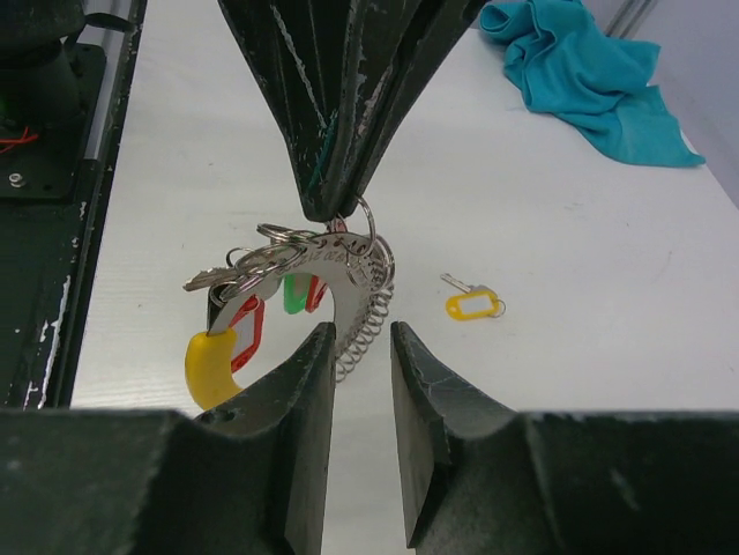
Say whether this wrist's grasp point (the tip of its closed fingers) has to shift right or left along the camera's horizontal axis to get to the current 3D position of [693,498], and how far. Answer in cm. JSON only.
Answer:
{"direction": "right", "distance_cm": 2.4}

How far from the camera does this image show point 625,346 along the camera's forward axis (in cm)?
40.0

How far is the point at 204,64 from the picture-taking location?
0.475m

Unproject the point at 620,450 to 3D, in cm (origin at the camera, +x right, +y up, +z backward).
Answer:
(1.9, -1.3, -3.3)

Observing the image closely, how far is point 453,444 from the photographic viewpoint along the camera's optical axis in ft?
0.155

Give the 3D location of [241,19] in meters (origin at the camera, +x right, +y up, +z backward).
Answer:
(-0.036, 0.074, -0.128)

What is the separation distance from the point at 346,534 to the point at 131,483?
28.3 cm

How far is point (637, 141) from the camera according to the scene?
1.845 feet

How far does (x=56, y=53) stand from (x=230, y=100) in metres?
0.150

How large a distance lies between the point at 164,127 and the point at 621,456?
465mm

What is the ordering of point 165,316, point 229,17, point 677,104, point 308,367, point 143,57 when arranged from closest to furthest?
1. point 308,367
2. point 229,17
3. point 165,316
4. point 143,57
5. point 677,104

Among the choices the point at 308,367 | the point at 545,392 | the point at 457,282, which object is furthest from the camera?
the point at 457,282

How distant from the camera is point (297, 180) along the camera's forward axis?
0.491 ft

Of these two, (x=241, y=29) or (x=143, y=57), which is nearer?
(x=241, y=29)

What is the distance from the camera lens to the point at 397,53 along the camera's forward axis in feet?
0.350

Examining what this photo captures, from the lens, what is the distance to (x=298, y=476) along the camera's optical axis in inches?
2.47

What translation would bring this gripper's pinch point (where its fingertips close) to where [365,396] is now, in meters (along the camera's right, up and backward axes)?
(-0.001, -0.067, -0.175)

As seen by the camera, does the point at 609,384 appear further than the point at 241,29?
Yes

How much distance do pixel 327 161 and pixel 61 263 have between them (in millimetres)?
287

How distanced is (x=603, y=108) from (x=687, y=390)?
1.199 ft

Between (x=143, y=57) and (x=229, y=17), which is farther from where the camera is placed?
(x=143, y=57)

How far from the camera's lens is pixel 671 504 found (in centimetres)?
3.1

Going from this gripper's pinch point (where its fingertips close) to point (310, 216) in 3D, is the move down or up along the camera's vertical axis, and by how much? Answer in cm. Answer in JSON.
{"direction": "up", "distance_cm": 3.8}

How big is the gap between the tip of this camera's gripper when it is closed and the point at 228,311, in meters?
0.047

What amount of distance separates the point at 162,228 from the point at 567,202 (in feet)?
1.322

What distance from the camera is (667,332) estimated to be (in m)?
0.420

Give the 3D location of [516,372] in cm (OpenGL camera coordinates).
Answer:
(11.8, -7.5, -36.1)
